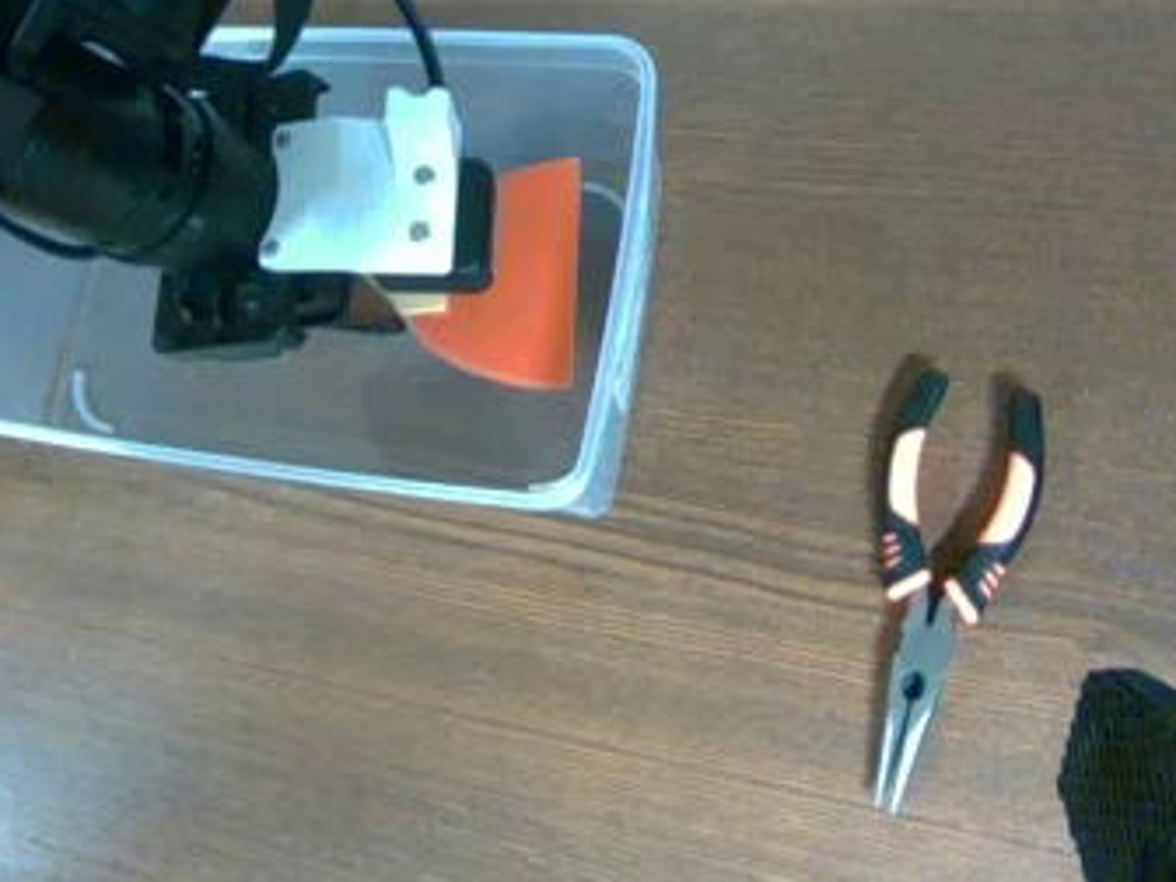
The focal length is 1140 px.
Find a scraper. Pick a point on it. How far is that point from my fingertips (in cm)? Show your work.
Where the fingertips would meet: pixel (516, 726), depth ≈ 9.5 cm
Scraper: pixel (526, 313), depth ≈ 46.4 cm
Forward = object depth − fingertip depth = 46.4 − 9.5 = 36.9 cm
Right of the fingertips ≈ 0.4 cm
Down from the fingertips ≈ -3.3 cm
Total distance = √(forward² + right² + down²) = √(36.9² + 0.4² + (-3.3)²) = 37.0 cm
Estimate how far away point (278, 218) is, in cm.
40.1
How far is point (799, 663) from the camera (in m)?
0.444
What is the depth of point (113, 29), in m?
0.317
